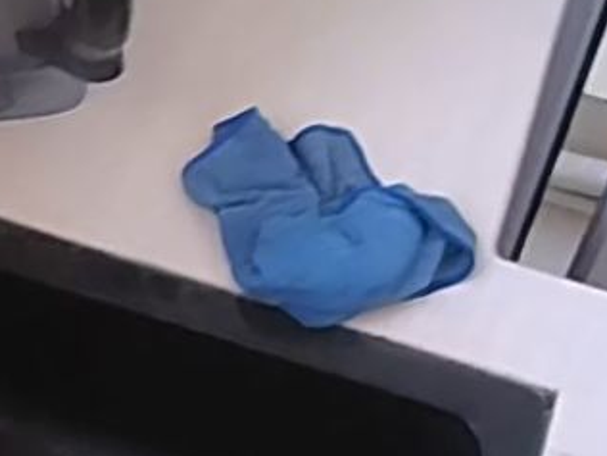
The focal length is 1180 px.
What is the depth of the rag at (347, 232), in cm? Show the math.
Endpoints: (217, 124), (450, 288)
True size ≈ 16.3 cm
Size in pixels = √((450 - 217)² + (288 - 124)²) = 285 px
Distance from the camera = focal length · true size / size in pixels = 1180 · 16.3 / 285 = 67.5 cm
